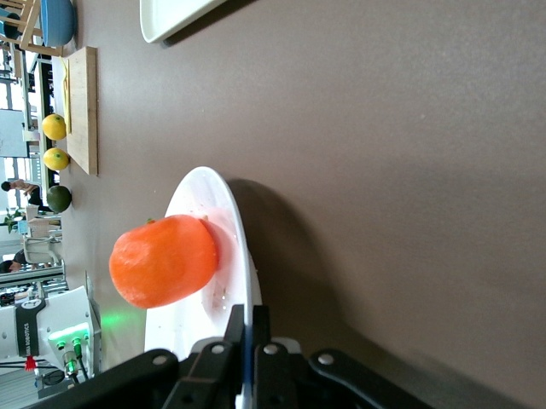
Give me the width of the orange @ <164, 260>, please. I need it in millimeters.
70 mm
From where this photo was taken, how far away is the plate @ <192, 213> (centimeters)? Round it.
25 cm
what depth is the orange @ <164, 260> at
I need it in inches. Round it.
8 in
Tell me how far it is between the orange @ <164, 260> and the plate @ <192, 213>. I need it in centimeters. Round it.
5 cm
